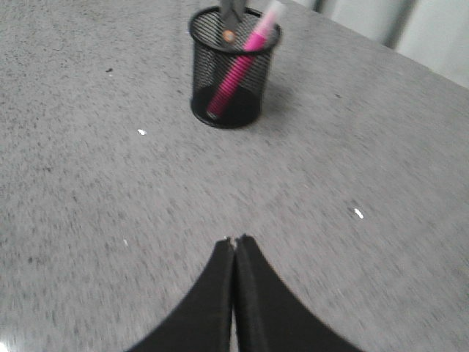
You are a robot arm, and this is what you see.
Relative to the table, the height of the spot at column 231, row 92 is 5 cm.
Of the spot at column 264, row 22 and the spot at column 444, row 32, the spot at column 264, row 22 is higher.
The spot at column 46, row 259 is 0 cm above the table.
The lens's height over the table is 27 cm.
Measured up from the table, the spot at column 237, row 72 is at 7 cm.
